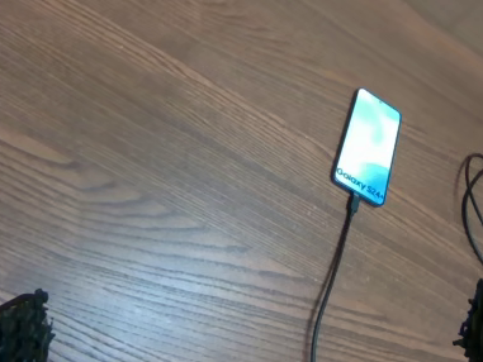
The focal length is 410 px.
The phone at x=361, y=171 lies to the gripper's right.
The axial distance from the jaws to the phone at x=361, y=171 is 38.2 cm.
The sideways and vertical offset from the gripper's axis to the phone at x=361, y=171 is 14.1 cm to the right and 14.8 cm down.
